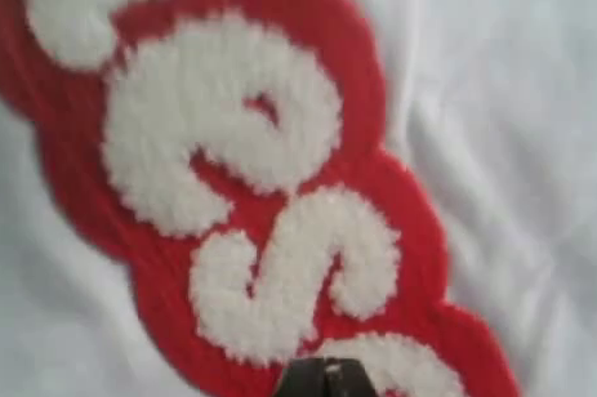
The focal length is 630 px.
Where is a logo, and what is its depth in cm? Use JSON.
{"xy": [259, 214], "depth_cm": 15.9}
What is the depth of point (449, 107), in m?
0.163
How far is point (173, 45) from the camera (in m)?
0.154
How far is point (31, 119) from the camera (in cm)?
15.2
